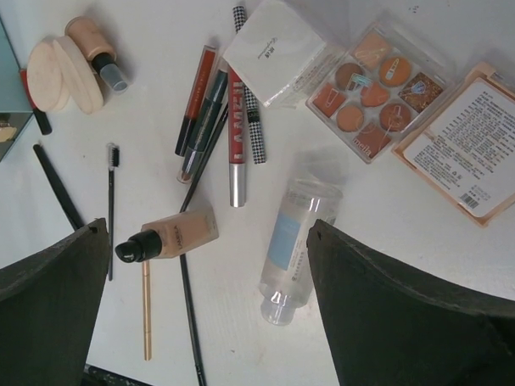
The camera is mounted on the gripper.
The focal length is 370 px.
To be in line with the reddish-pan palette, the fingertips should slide 4.4 inches to the right.
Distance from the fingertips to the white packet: 5.8 inches.
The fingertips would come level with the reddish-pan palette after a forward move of 4.7 inches.
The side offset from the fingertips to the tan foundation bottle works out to 1.1 inches to the left.
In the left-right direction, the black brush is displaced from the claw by 8.5 inches to the left.
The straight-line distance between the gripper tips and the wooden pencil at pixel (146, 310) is 12.8 inches.
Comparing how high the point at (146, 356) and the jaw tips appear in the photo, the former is lower.
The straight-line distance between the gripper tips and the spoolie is 12.5 inches.
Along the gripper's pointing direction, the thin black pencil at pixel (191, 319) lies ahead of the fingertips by 2.0 inches.
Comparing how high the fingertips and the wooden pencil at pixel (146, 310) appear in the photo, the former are higher.
